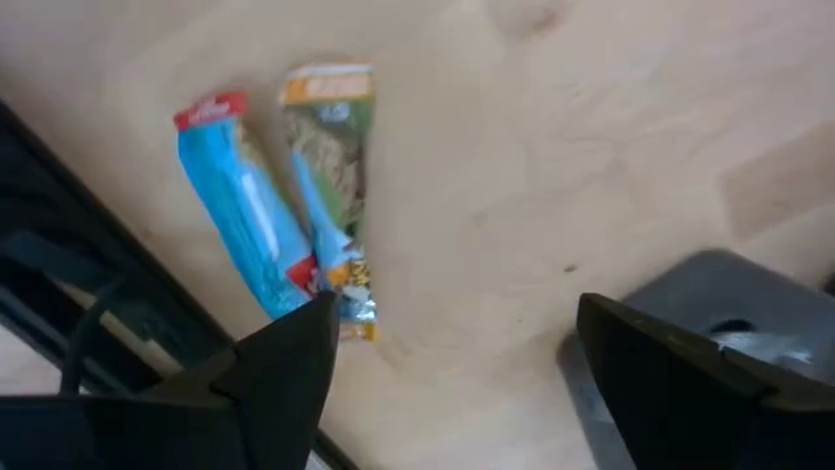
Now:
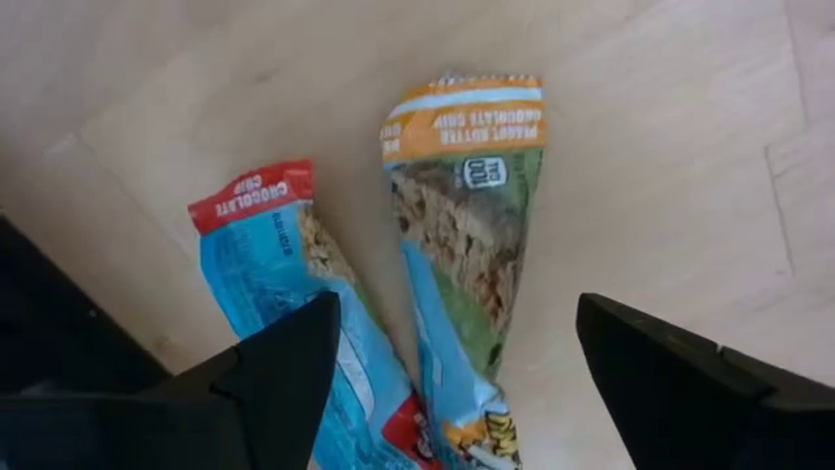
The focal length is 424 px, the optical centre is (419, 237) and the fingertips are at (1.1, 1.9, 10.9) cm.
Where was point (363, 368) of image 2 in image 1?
[272, 226]
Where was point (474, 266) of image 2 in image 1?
[330, 163]
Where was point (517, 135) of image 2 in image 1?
[354, 90]
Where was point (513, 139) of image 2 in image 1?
[352, 92]
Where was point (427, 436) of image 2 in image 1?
[316, 280]
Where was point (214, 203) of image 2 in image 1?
[187, 113]
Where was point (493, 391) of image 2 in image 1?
[349, 240]
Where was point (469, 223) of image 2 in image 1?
[327, 140]
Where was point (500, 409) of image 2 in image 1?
[357, 256]
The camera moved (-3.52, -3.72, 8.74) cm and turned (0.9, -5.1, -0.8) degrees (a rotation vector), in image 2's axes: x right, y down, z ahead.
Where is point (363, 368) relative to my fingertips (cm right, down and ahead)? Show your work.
Match in image 1: (272, 226)
Lens distortion: small
Without the rotation = (272, 226) rotated by (-0.9, 5.1, 0.8) degrees = (313, 231)
Shift in y = 231 - 368 = -137 px
Pixels from centre = 231 - 237 = -6 px
Depth = (focal length * move down - pixels from centre * move ahead) / shift = (424 * (-3.72) - (-6) * 8.74) / (-137) = (-1577.28 - (-52.44)) / (-137) = -1524.84 / (-137) = 11.1 cm
Right of the camera = (x - centre x) * depth / focal length = (363 - 419) * 11.1 / 424 = -1.5 cm
Down from the camera = (y - centre y) * depth / focal length = (368 - 237) * 11.1 / 424 = 3.4 cm
Offset = (right, down, depth) - fingertips = (-1.5, 3.4, 11.1) - (1.1, 1.9, 10.9) = (-2.6, 1.5, 0.2) cm
Would the fingertips close on that exact spot? maybe
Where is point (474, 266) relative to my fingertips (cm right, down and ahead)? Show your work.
Match in image 1: (330, 163)
Lens distortion: small
Without the rotation = (330, 163) rotated by (-0.9, 5.1, 0.8) degrees = (370, 170)
Shift in x = 370 - 474 = -104 px
Pixels from centre = 370 - 419 = -49 px
Depth = (focal length * move right - pixels from centre * move ahead) / shift = (424 * (-3.52) - (-49) * 8.74) / (-104) = (-1492.48 - (-428.26)) / (-104) = -1064.22 / (-104) = 10.2 cm
Right of the camera = (x - centre x) * depth / focal length = (474 - 419) * 10.2 / 424 = 1.3 cm
Down from the camera = (y - centre y) * depth / focal length = (266 - 237) * 10.2 / 424 = 0.7 cm
Offset = (right, down, depth) - fingertips = (1.3, 0.7, 10.2) - (1.1, 1.9, 10.9) = (0.2, -1.2, -0.7) cm
Would the fingertips close on that exact spot? maybe
